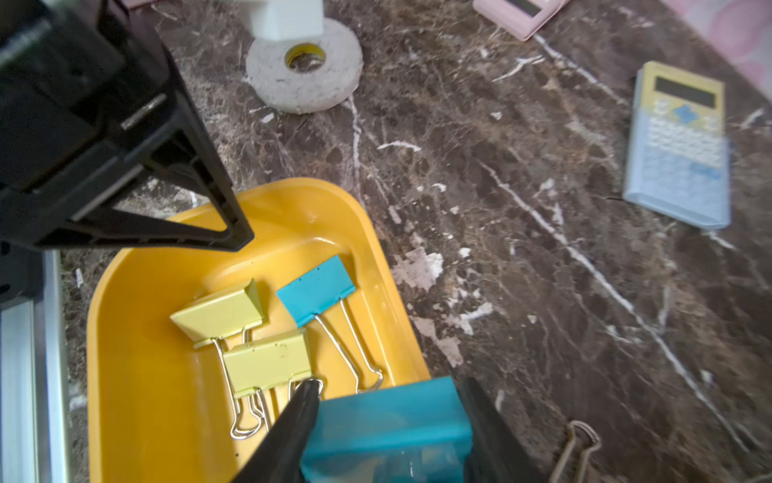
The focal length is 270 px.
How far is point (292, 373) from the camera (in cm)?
19.1
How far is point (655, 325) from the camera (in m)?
0.216
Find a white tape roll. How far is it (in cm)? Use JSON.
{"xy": [303, 67], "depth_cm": 29.4}
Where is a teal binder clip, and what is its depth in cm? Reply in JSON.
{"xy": [388, 422], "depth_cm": 7.9}
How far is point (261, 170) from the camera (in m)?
0.254
